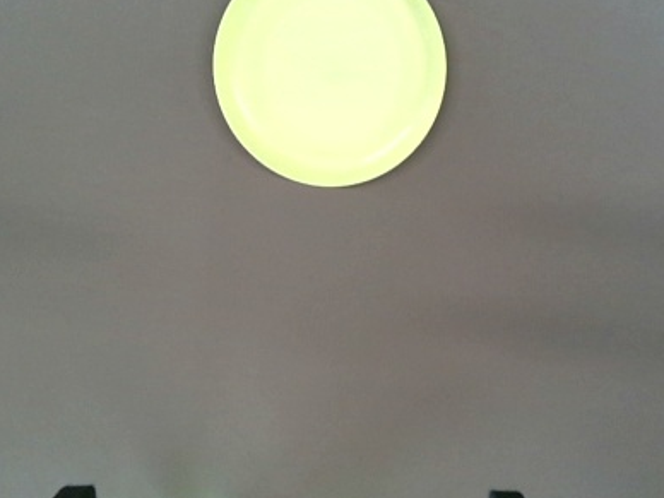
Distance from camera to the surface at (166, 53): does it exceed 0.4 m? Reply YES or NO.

YES

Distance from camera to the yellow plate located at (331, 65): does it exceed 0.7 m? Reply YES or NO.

NO

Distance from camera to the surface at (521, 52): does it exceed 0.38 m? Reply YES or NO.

YES

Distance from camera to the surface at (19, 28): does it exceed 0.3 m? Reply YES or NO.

YES

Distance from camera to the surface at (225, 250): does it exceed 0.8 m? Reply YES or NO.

NO

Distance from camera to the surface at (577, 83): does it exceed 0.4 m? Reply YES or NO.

YES

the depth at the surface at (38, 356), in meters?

0.649 m

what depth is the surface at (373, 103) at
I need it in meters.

0.547 m

